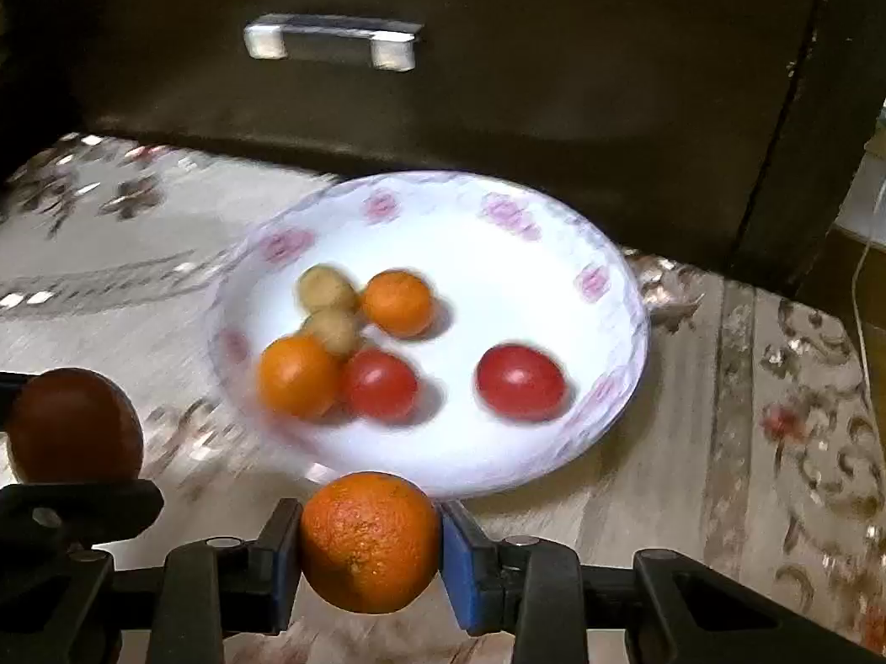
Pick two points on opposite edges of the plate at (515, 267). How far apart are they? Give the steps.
Physical span ≈ 17.4 cm
Edge pixels: (210, 303), (644, 363)
Span in the image = √((644 − 210)² + (363 − 303)²) = 438 px
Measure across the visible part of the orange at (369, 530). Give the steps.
Physical span ≈ 3.0 cm
Edge pixels: (369, 472), (369, 613)
Span in the image = 613 − 472 = 141 px
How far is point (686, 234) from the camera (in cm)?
29.2
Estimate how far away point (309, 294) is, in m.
0.259
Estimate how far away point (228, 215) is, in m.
0.339
